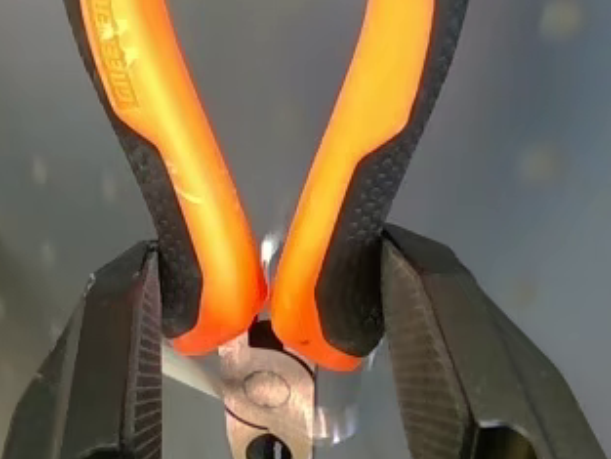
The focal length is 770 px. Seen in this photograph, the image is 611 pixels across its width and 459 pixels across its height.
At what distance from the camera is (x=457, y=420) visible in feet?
0.30

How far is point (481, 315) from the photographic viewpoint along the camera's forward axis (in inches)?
4.05

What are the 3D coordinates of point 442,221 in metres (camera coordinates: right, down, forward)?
(0.030, -0.002, 0.174)

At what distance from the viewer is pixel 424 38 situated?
0.10m

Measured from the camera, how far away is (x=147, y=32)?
10.4 centimetres

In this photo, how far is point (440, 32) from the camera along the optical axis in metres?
0.10

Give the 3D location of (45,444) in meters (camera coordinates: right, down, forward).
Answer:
(-0.026, 0.022, 0.077)

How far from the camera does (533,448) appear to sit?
0.09 meters

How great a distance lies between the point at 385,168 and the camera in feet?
0.35

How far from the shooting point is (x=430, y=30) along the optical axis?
9.9 centimetres

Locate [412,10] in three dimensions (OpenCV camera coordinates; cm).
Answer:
(1.3, -2.7, 9.8)

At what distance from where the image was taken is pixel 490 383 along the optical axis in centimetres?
9.3
